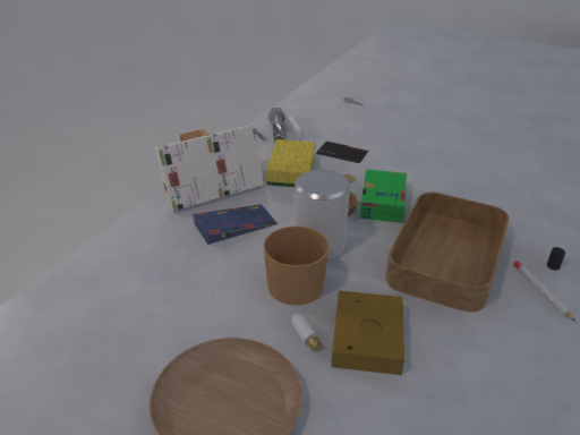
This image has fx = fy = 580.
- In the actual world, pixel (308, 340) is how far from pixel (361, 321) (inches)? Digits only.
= 2.6
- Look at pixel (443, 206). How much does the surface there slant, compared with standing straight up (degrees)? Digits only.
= 0
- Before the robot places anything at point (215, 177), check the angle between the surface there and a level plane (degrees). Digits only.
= 67
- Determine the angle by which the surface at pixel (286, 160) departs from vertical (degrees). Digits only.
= 90
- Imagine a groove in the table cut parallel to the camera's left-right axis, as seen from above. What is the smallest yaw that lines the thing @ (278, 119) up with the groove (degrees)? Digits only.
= 87
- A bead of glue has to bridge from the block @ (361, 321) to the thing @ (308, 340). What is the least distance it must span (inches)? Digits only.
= 0.6
